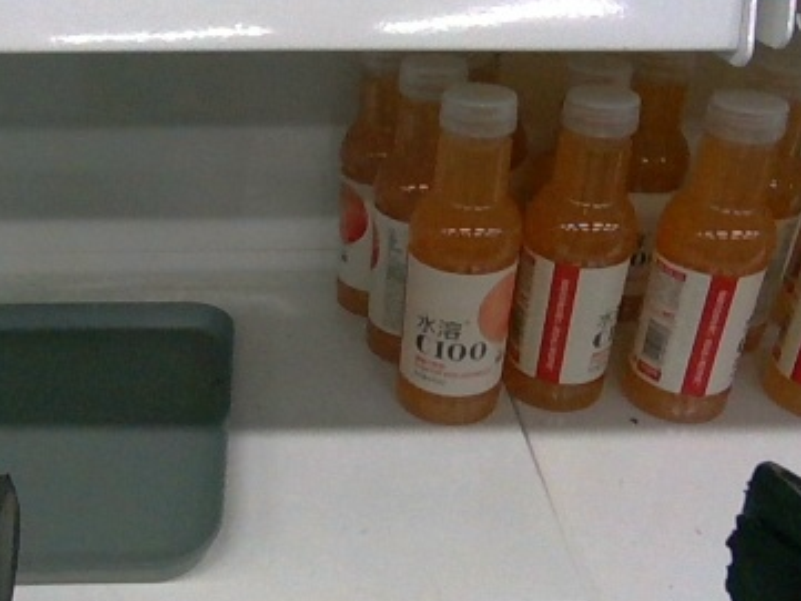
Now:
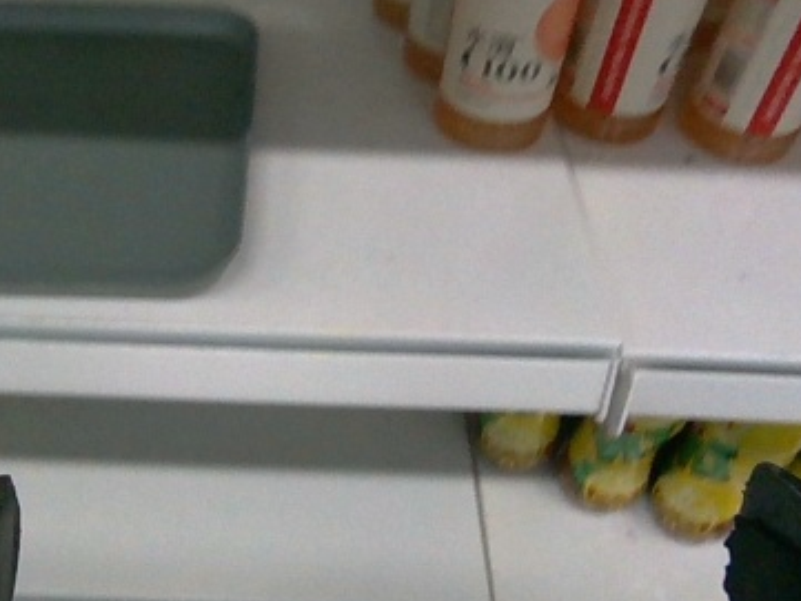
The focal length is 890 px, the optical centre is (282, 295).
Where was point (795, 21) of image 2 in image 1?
[702, 297]
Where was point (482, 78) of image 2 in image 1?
[436, 359]
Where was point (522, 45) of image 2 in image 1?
[467, 329]
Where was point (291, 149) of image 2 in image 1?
[268, 430]
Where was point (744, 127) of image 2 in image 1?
[678, 390]
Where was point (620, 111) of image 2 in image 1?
[564, 381]
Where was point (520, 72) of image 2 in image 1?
[469, 352]
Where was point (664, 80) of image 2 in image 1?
[599, 352]
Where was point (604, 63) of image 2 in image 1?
[544, 339]
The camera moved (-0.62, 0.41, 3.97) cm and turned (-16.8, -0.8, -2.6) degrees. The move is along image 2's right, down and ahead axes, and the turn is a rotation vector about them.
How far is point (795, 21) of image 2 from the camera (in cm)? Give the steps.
In image 1: (702, 297)
Lens distortion: small
Without the rotation = (702, 297) rotated by (16.8, 0.8, 2.6) degrees = (740, 48)
Disparity in x = 740 − 795 = -55 px
Pixels from centre = 740 − 282 = 458 px
Depth = (focal length × move right − pixels from centre × move ahead) / disparity = (890 × (-0.62) − 458 × 3.97) / (-55) = (-551.8 − 1818.26) / (-55) = -2370.06 / (-55) = 43.1 cm
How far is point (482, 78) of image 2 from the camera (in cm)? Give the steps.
In image 1: (436, 359)
Lens distortion: small
Without the rotation = (436, 359) rotated by (16.8, 0.8, 2.6) degrees = (455, 102)
Disparity in x = 455 − 482 = -27 px
Pixels from centre = 455 − 282 = 173 px
Depth = (focal length × move right − pixels from centre × move ahead) / disparity = (890 × (-0.62) − 173 × 3.97) / (-27) = (-551.8 − 686.81) / (-27) = -1238.61 / (-27) = 45.9 cm
